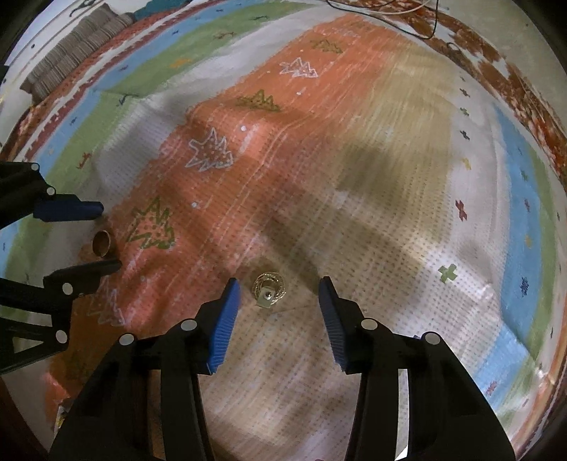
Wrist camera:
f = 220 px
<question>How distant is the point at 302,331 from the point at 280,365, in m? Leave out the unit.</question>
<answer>0.025</answer>
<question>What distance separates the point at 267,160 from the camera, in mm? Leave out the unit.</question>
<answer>144</answer>
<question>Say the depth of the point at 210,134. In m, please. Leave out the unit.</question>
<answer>0.149</answer>
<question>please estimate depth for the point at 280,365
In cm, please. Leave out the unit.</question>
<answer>11.0</answer>
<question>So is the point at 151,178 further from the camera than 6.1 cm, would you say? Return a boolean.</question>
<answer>true</answer>
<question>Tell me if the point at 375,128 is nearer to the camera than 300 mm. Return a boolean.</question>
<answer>true</answer>
